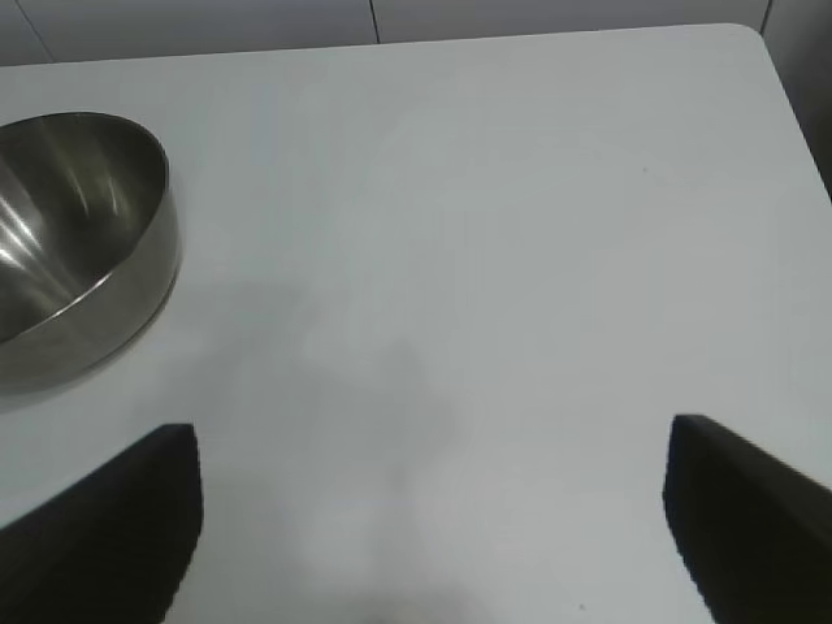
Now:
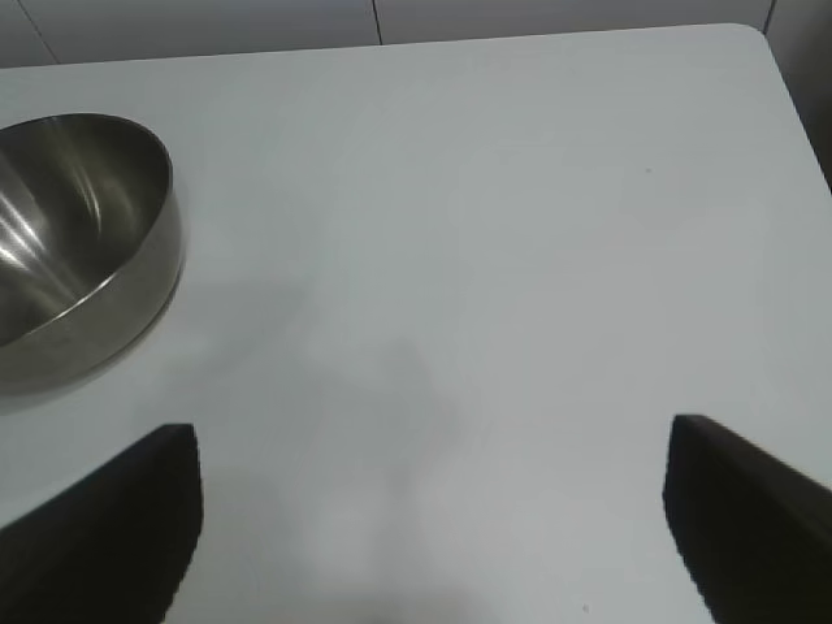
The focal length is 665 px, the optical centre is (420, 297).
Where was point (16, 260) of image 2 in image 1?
[12, 260]
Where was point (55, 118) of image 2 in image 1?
[51, 117]
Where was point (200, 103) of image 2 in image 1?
[198, 102]
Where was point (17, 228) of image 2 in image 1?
[14, 227]
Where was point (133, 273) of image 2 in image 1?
[129, 272]
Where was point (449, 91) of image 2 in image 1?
[446, 91]
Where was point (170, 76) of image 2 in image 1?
[168, 75]
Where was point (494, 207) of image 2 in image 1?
[492, 206]
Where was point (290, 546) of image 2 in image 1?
[287, 545]
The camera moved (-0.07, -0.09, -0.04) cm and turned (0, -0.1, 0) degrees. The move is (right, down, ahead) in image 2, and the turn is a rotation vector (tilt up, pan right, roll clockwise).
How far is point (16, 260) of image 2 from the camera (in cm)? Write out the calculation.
Match in image 1: (12, 260)
Lens distortion: small
With the camera's turn undone = (12, 260) rotated by (0, 0.1, 0) degrees = (14, 260)
Parallax in x = 14 - 16 = -2 px, too small to triangulate
Depth ≈ 48.8 cm
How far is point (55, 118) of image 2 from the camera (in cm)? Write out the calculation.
Match in image 1: (51, 117)
Lens distortion: small
With the camera's turn undone = (51, 117) rotated by (0, 0.1, 0) degrees = (53, 117)
Parallax in x = 53 - 55 = -2 px, too small to triangulate
Depth ≈ 47.8 cm
